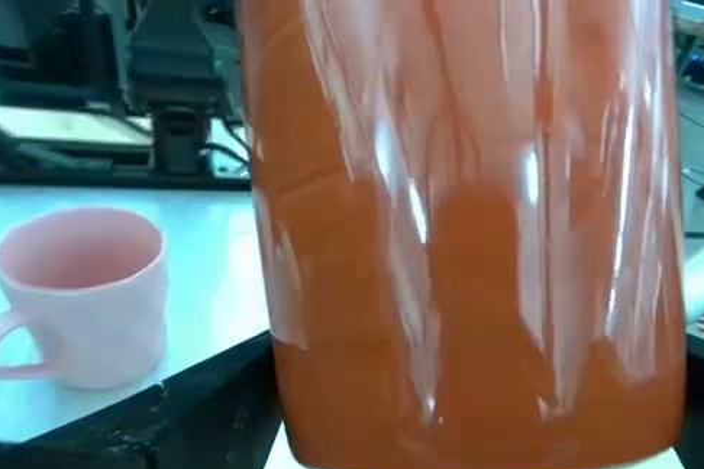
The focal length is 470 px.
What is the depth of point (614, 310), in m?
0.07
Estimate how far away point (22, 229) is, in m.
0.27
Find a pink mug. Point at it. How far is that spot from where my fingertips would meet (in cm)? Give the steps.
Where the fingertips would meet: pixel (462, 342), depth ≈ 10.9 cm
Pink mug: pixel (77, 259), depth ≈ 29.8 cm
Ahead = object depth - fingertip depth = 29.8 - 10.9 = 18.9 cm
Right of the fingertips ≈ -23.0 cm
Down from the fingertips ≈ -2.0 cm
Total distance = sqrt(ahead^2 + right^2 + down^2) = sqrt(18.9^2 + (-23.0)^2 + (-2.0)^2) = 29.8 cm
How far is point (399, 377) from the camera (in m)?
0.07
